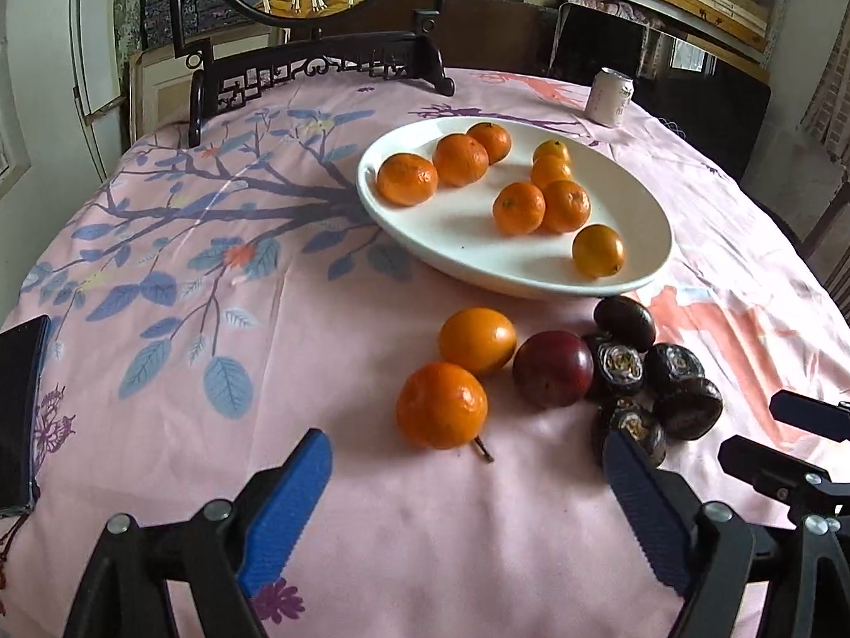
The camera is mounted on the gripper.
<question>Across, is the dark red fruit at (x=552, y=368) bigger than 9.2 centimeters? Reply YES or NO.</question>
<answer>NO.</answer>
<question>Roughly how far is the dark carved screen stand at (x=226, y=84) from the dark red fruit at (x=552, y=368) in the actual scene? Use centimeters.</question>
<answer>55.8 centimeters.</answer>
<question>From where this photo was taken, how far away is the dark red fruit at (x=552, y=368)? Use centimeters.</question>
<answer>18.0 centimeters.</answer>
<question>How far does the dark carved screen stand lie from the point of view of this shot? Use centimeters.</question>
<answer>38.5 centimeters.</answer>
